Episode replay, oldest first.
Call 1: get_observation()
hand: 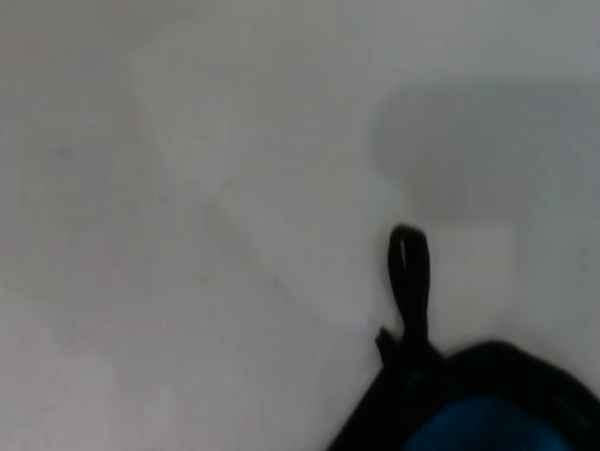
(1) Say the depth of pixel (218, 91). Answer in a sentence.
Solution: Looking through the camera, pixel (218, 91) is about 23.0 cm away.
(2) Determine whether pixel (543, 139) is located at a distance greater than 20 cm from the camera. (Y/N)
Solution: Y
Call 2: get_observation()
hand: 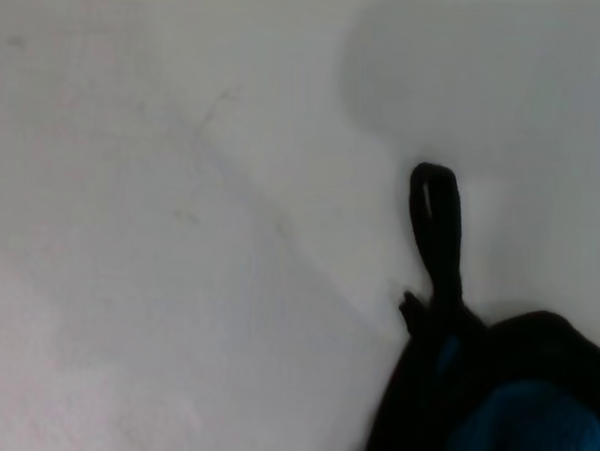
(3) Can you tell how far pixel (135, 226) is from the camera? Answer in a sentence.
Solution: The z-distance from the camera to pixel (135, 226) is 17.7 cm.
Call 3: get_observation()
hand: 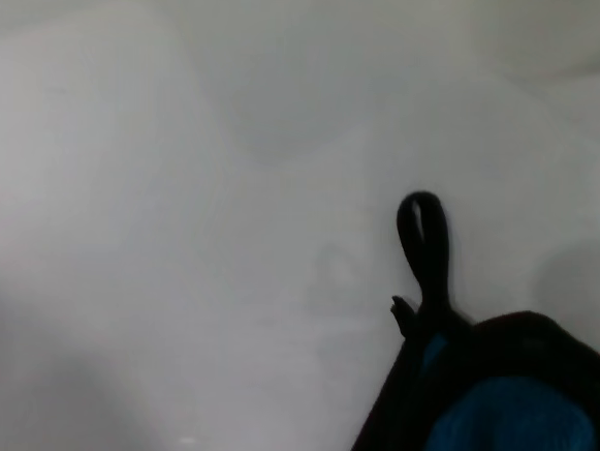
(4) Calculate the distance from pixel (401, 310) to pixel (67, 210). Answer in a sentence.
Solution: The segment joining pixel (401, 310) and pixel (67, 210) has a length of 12.6 cm.
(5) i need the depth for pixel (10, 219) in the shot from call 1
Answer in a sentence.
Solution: The scene depth at pixel (10, 219) in the shot from call 1 is 21.9 cm.
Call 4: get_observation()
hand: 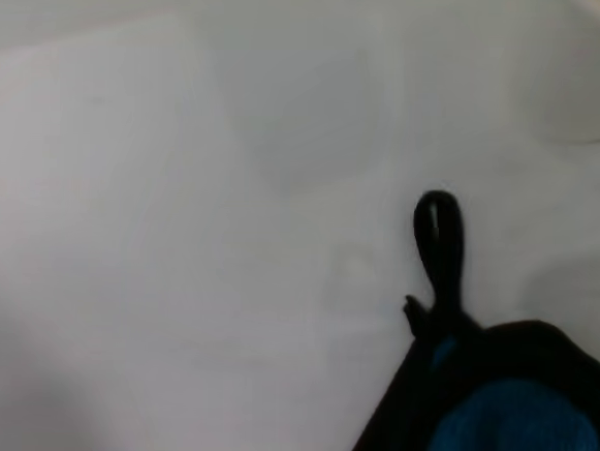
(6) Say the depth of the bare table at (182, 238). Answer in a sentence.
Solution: From the lens, the bare table at (182, 238) is about 22.1 cm away.
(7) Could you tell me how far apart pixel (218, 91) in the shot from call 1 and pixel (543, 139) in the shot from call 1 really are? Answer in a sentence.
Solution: The distance separating pixel (218, 91) in the shot from call 1 and pixel (543, 139) in the shot from call 1 is roughly 12.4 cm.
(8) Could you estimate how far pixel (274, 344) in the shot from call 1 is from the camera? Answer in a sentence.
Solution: Relative to the camera, pixel (274, 344) in the shot from call 1 sits at a depth of 22.1 cm.
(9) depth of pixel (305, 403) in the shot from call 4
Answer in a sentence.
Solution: The z-distance from the camera to pixel (305, 403) in the shot from call 4 is 21.3 cm.
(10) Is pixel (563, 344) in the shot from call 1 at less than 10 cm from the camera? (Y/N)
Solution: N
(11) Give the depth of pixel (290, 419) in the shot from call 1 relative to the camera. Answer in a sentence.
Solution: Measured from the camera, pixel (290, 419) in the shot from call 1 is 21.9 cm away.
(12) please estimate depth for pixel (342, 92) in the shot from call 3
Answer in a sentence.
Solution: The camera is separated from pixel (342, 92) in the shot from call 3 by 21.8 cm.
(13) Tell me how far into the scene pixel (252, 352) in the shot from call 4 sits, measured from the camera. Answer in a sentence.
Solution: In camera coordinates, pixel (252, 352) in the shot from call 4 has a depth of 21.6 cm.
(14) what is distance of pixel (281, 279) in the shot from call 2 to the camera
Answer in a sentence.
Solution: In camera coordinates, pixel (281, 279) in the shot from call 2 has a depth of 18.3 cm.
